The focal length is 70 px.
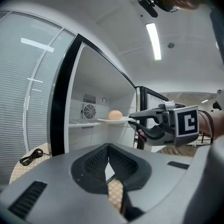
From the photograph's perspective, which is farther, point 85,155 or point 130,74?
point 130,74

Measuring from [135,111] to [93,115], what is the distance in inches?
9.96

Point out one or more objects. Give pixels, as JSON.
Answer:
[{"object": "black cable", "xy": [31, 156]}, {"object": "plate", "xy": [116, 120]}]

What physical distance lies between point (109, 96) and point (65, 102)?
420 millimetres

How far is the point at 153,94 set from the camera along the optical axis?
424mm

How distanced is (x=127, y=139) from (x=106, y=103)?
0.949 ft

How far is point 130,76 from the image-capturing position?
8.990 ft

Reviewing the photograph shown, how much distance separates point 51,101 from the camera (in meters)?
0.079

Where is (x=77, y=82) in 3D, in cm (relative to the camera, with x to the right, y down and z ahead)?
(-14.9, -13.3, 25.8)

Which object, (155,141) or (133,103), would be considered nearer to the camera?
(155,141)

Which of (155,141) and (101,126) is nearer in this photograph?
(155,141)

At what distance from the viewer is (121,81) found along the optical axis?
0.967 feet

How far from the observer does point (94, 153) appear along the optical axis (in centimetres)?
7.3

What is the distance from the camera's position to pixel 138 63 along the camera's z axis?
99.18 inches

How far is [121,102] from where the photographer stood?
0.446 meters

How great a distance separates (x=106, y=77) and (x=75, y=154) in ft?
0.906

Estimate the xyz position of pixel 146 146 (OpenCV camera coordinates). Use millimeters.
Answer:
(213, 206, 355)

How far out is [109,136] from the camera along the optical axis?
1.578ft
